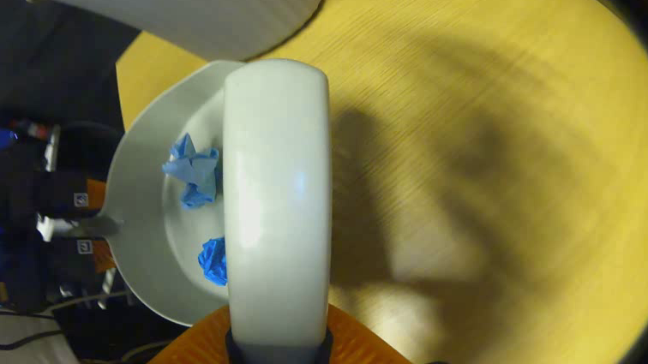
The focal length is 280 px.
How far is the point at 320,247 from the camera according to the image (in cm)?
8.8

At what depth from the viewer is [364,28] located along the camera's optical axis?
0.191 m

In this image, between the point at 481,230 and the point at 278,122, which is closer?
the point at 278,122

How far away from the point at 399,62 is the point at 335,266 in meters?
0.177

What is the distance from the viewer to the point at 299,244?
8.6cm

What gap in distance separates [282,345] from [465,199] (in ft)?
0.472

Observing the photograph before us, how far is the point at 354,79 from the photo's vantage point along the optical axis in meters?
0.195

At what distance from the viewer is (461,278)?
0.156 metres

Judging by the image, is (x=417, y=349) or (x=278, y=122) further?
(x=417, y=349)

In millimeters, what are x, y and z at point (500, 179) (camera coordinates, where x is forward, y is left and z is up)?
(154, -117, 4)

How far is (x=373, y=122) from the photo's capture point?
7.46 inches

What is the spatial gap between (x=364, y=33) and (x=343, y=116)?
85 mm

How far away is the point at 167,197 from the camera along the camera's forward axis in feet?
0.826

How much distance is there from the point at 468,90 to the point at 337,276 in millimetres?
179

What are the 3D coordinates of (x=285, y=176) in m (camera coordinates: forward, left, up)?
(0.085, 0.012, 0.002)

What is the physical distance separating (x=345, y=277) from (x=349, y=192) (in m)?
0.070

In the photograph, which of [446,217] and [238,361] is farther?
[446,217]

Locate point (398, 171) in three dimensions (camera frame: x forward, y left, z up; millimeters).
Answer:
(183, -51, 8)

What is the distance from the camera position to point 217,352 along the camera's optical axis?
77mm

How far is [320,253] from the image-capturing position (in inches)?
3.45
